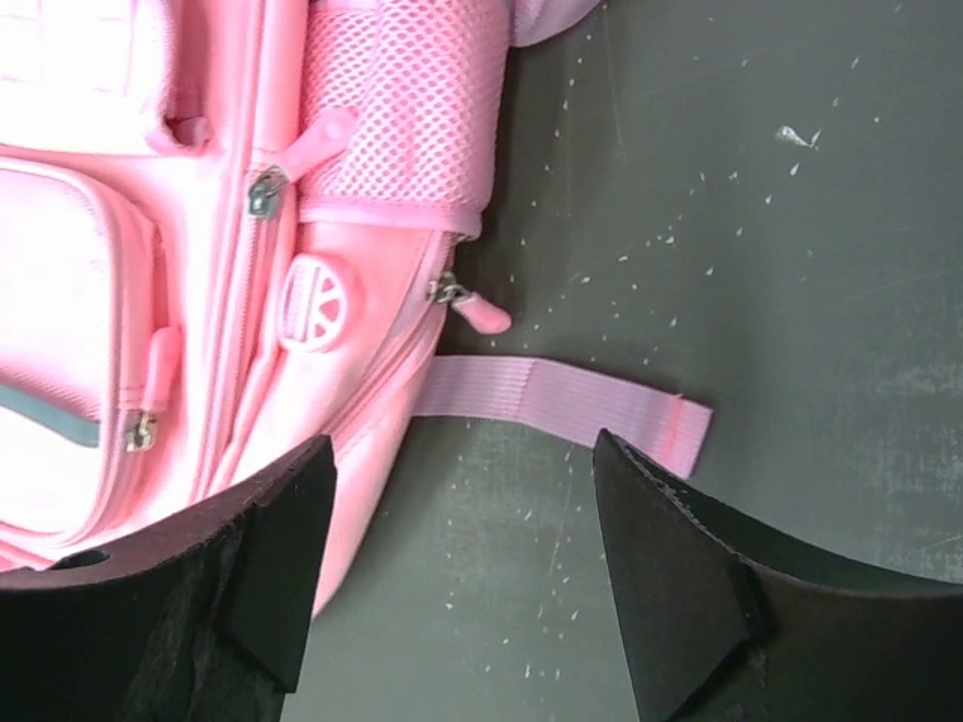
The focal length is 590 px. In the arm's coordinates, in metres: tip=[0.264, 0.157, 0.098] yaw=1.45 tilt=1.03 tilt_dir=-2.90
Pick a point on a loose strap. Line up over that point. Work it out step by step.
Loose strap: pixel (555, 408)
Where the gripper would land: (584, 430)
Error right in the picture ≈ -0.011 m
Error up in the picture ≈ 0.009 m
Picture right, in the arm's axes = (cos(yaw), sin(yaw)) = (cos(1.45), sin(1.45)) = (0.121, 0.993)
Picture up, in the arm's axes = (-sin(yaw), cos(yaw)) = (-0.993, 0.121)
Move = error right · picture right + error up · picture up = -0.011 · (0.121, 0.993) + 0.009 · (-0.993, 0.121) = (-0.010, -0.010) m
Goal = tip + move = (0.264, 0.157) + (-0.010, -0.010) = (0.254, 0.147) m
Distance to move = √((-0.010)² + (-0.010)²) = 0.014 m
Lined up before the move (within 0.02 m)? 0.014 < 0.02, so yes
